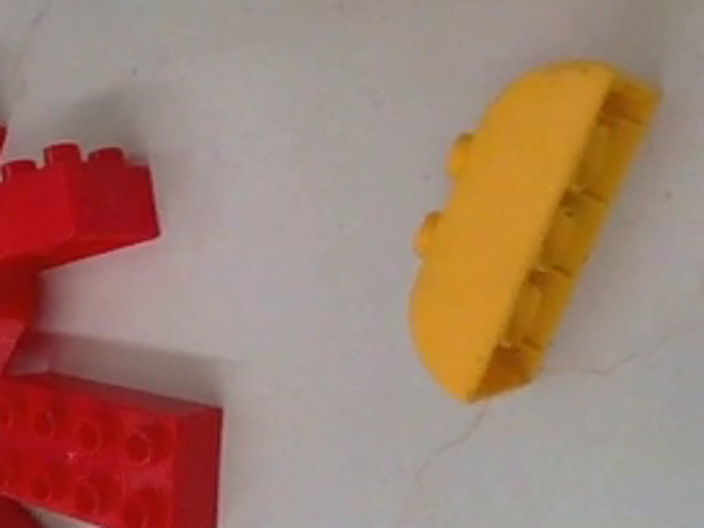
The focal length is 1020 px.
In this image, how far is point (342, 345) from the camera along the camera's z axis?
23.4 cm

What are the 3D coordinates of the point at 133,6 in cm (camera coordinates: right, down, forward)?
(-5.8, -6.8, 26.4)

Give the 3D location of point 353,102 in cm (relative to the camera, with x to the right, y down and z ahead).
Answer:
(0.0, -3.7, 23.2)

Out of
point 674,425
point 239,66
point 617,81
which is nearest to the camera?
point 617,81

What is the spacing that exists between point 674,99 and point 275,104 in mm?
90

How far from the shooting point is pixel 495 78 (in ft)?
0.705

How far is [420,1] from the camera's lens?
0.731ft

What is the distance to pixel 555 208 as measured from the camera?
7.02 inches

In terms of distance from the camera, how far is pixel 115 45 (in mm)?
268

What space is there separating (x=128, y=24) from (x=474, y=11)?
9.8cm

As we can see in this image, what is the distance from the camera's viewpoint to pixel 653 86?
0.654 ft

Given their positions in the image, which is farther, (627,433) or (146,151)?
(146,151)

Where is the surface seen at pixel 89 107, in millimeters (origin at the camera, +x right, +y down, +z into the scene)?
(-72, -43, 272)

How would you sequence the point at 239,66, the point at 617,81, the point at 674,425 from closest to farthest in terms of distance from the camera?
the point at 617,81
the point at 674,425
the point at 239,66

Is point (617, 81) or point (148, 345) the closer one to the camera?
point (617, 81)

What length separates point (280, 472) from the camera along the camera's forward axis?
0.243 m

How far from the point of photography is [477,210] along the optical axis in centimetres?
18.4

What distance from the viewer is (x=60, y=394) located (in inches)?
9.97

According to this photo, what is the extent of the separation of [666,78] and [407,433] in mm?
90

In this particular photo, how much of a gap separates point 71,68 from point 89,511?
0.394 feet

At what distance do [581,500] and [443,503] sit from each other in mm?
30

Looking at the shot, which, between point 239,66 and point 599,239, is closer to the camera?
point 599,239

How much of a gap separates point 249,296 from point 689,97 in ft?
0.355
